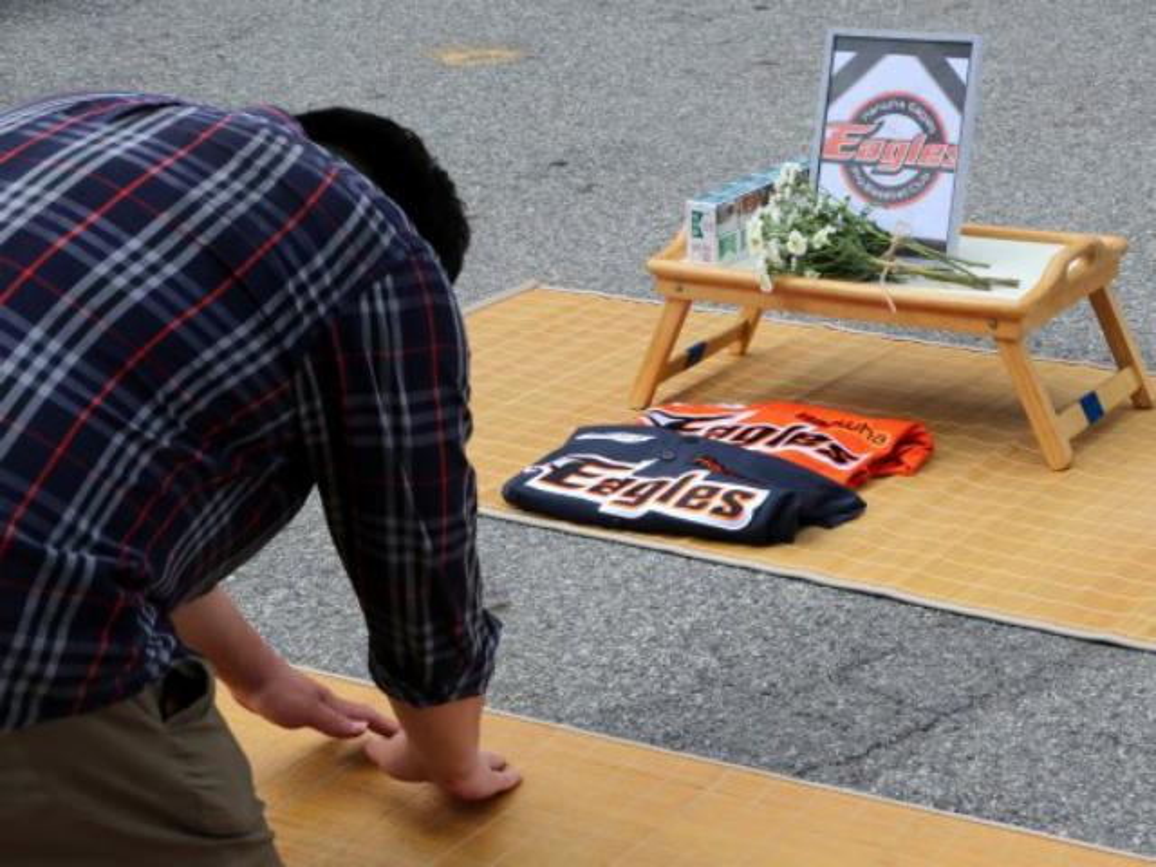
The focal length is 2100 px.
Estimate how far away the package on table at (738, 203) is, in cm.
390.8
